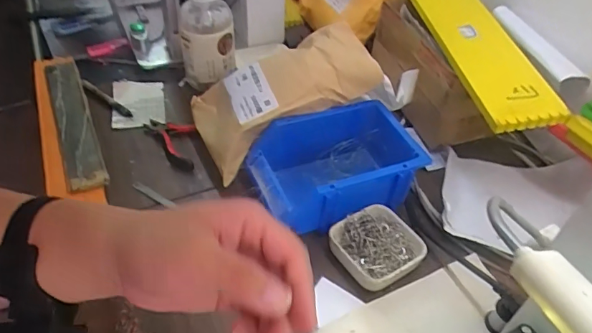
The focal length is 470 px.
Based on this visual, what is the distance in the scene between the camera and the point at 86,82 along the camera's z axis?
2.226 feet

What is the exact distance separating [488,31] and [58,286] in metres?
0.535

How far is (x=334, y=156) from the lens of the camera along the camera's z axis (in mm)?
599

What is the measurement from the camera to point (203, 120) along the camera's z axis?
0.603m

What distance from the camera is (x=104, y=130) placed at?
25.32 inches

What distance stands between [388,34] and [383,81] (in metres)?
0.196

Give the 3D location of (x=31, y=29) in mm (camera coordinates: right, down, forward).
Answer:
(-444, -231, 787)

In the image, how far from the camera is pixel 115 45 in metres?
0.776

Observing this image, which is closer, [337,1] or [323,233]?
[323,233]

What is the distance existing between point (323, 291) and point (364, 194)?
0.366 feet

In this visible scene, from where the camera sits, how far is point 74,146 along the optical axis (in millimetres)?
574

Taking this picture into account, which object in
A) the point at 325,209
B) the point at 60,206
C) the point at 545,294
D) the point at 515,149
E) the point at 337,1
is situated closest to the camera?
the point at 545,294

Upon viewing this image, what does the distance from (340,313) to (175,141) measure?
31.9 cm

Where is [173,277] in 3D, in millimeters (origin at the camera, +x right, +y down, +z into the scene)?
(-70, 63, 266)

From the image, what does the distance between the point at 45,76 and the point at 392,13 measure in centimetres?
50.7

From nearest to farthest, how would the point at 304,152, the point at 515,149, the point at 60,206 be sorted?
the point at 60,206, the point at 304,152, the point at 515,149

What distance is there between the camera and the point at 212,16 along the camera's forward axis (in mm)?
640

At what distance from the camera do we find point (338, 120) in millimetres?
578

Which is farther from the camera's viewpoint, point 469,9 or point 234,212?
point 469,9

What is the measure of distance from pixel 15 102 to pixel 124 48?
0.913 metres

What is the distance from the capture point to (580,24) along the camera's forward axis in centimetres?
92.5

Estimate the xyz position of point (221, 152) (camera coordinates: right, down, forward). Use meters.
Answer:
(-0.085, -0.016, 0.536)

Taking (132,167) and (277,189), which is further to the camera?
(132,167)
